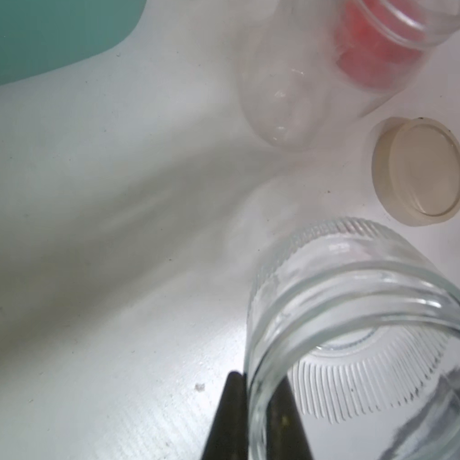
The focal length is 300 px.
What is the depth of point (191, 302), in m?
0.19
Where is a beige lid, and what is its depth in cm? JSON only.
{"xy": [420, 167], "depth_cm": 24.1}
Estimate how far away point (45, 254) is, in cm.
17.1
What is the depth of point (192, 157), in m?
0.20
